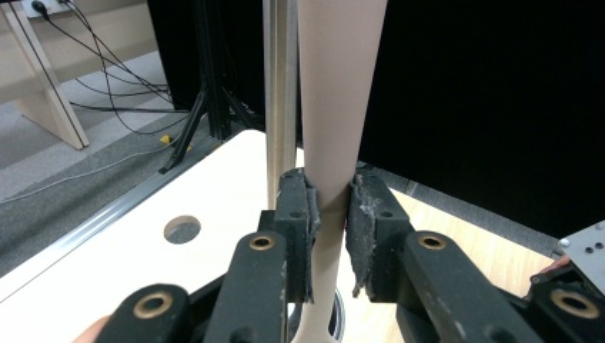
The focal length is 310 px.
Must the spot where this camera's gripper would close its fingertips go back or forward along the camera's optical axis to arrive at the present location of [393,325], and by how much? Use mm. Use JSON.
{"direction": "forward", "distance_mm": 239}

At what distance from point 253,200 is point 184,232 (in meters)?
0.107

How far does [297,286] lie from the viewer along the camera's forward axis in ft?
0.267

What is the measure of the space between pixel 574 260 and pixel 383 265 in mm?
256

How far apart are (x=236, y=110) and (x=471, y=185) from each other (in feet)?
3.214

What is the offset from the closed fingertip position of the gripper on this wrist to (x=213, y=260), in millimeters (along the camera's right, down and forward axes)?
(-124, 106, 281)

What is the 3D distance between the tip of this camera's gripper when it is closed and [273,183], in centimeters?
9.3

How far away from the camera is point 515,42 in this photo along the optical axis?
70.5cm

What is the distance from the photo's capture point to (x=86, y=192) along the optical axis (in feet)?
4.149

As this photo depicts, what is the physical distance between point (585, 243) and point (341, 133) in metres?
0.272

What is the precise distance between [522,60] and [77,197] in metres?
1.556

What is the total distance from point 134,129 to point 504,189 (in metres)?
1.620

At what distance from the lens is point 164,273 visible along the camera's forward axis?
37.7cm

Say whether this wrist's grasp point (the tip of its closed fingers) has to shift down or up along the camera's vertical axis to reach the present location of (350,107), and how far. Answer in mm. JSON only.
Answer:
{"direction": "up", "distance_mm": 24}

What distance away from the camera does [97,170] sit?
1349mm

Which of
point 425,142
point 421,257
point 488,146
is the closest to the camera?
point 421,257

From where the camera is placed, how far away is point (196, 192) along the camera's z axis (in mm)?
480

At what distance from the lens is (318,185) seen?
95 millimetres

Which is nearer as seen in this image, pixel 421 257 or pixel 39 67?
pixel 421 257

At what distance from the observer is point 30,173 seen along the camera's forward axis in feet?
4.306

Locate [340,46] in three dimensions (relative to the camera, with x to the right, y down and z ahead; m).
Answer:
(0.009, -0.028, 0.070)

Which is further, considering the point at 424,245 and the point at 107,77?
the point at 107,77

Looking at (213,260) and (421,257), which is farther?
(213,260)

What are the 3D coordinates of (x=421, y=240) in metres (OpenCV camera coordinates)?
(0.027, 0.016, 0.071)

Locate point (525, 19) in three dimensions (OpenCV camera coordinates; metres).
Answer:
(0.491, -0.335, 0.676)

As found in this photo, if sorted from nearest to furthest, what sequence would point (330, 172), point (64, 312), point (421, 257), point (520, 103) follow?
point (421, 257) < point (330, 172) < point (64, 312) < point (520, 103)

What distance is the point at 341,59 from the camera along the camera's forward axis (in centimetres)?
7.2
